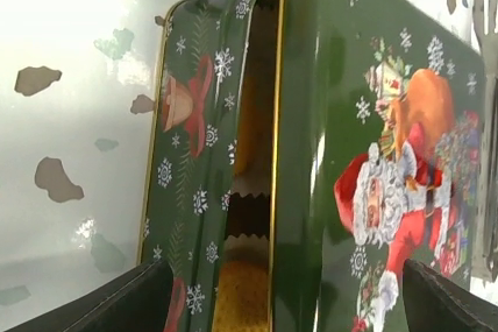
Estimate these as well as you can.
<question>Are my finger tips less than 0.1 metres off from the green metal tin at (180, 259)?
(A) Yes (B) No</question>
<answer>(A)</answer>
